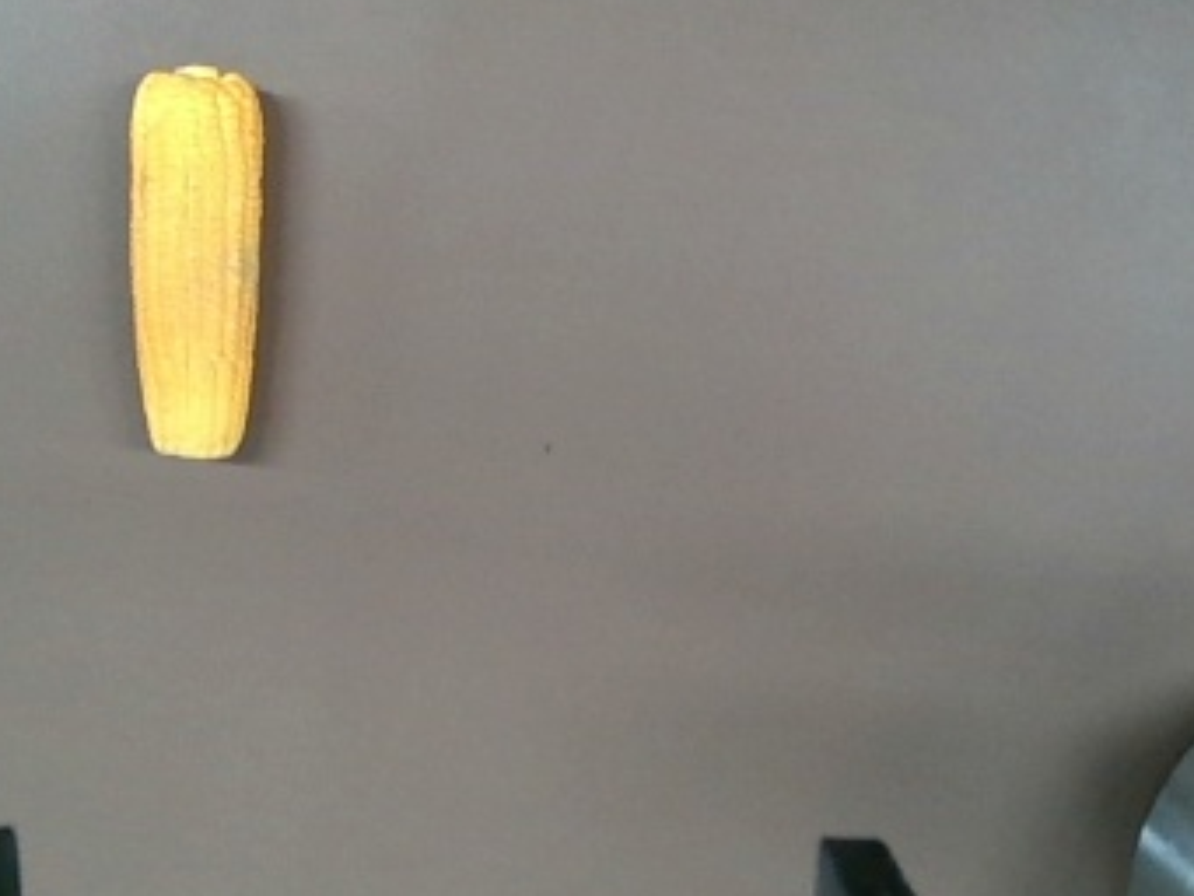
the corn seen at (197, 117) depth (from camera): 52 cm
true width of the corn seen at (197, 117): 5 cm
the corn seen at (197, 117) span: 15 cm
